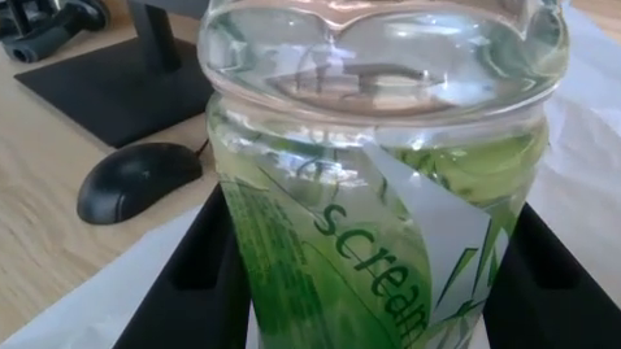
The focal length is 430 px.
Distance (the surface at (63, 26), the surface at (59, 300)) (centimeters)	45.9
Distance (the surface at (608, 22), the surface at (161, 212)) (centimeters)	39.0
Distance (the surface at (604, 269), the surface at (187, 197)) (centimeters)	28.2
